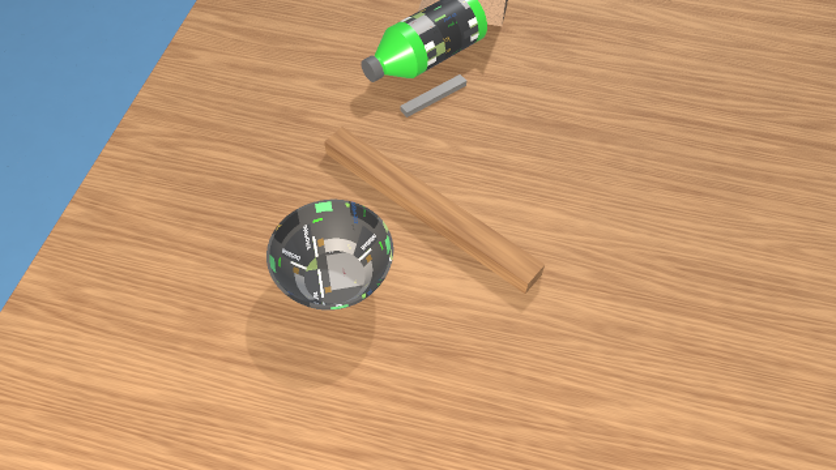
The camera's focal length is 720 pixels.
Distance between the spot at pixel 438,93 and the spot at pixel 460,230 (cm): 22
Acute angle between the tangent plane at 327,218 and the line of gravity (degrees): 27
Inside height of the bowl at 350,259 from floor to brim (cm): 5
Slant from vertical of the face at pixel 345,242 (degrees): 35
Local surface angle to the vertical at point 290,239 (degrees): 27
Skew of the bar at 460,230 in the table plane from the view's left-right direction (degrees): 40
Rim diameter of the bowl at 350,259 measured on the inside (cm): 12
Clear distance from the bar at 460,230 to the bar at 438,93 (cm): 8
